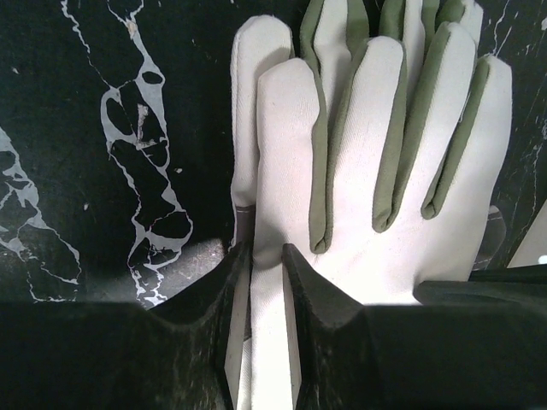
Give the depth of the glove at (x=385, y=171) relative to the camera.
15.1 cm

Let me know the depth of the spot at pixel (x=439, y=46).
14.0 cm

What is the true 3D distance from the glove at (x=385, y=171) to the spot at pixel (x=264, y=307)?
8.4 cm

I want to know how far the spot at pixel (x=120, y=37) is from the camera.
12.1 cm

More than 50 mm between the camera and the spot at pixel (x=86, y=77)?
yes

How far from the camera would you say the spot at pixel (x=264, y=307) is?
15.6 cm

